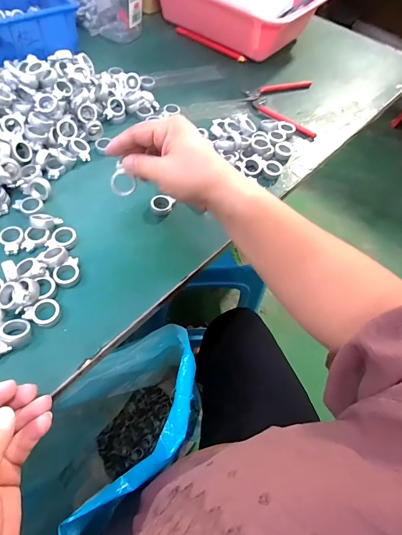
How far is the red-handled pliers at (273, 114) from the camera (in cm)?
50.7
